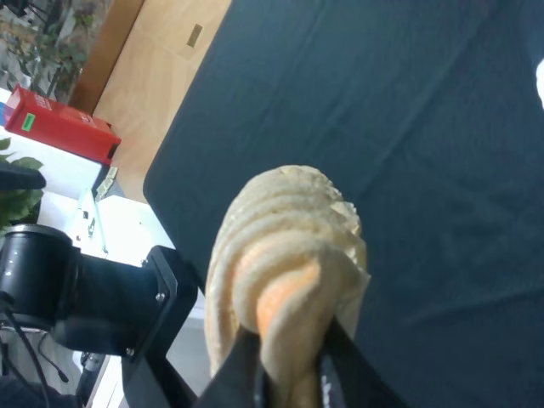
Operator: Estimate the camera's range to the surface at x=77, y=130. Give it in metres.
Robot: 3.715
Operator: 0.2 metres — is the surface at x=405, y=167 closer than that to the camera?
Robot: no
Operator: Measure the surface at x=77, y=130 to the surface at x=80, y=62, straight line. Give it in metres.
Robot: 1.477
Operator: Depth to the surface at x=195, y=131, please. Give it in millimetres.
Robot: 666
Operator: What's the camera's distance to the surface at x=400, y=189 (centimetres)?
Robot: 38.5
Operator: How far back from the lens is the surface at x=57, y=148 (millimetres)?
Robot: 3667
